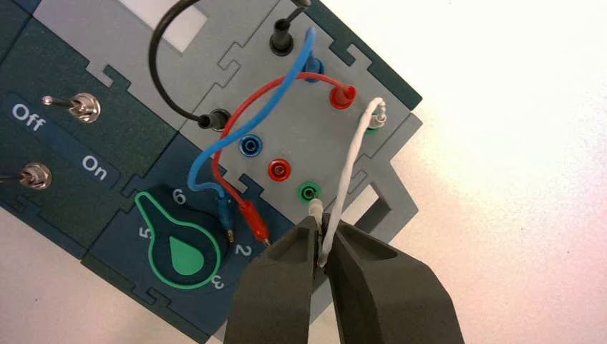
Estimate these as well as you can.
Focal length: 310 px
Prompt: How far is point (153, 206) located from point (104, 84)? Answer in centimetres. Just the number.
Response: 7.7

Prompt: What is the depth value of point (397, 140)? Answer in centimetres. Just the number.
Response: 18.5

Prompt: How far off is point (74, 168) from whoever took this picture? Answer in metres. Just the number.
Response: 0.184

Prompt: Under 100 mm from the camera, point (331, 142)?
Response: No

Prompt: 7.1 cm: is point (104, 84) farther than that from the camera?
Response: Yes

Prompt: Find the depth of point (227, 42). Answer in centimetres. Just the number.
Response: 17.2

